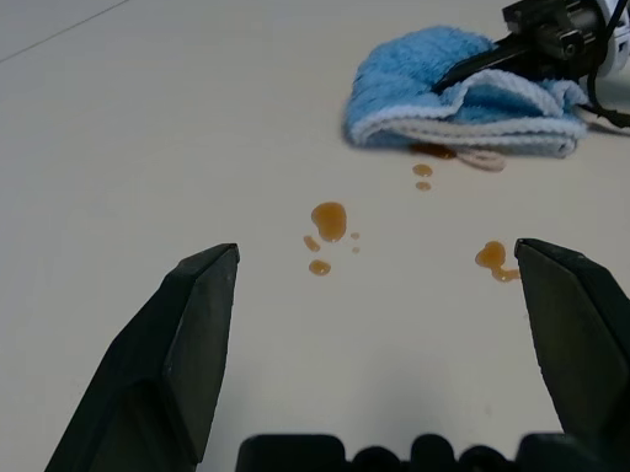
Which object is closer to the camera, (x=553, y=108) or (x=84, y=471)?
(x=84, y=471)

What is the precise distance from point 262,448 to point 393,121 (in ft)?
0.94

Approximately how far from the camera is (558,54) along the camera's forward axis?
0.31 m

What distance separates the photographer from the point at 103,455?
0.217 feet

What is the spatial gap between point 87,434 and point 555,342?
93 mm

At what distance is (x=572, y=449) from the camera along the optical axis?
0.06 meters

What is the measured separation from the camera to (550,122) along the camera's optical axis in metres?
0.32

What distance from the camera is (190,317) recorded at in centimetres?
9.0

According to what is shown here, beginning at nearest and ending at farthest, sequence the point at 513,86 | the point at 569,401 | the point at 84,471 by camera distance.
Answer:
the point at 84,471 → the point at 569,401 → the point at 513,86

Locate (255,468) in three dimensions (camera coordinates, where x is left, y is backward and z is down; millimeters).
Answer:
(8, -66, 32)

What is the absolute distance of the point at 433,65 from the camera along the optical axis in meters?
0.34

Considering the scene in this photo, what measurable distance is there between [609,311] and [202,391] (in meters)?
0.08

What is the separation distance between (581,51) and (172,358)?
0.34 metres

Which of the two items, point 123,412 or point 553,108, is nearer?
point 123,412

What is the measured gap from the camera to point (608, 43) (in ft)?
1.03

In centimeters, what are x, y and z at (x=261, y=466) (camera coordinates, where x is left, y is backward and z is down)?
(0.7, -6.7, 3.2)

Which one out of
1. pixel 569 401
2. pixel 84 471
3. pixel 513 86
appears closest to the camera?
pixel 84 471

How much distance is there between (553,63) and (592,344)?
0.962 feet

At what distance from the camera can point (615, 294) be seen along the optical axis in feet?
0.31

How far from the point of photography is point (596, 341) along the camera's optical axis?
0.299 ft

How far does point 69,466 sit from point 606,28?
37.2cm

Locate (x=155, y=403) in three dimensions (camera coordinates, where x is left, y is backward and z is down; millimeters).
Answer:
(25, -77, 26)
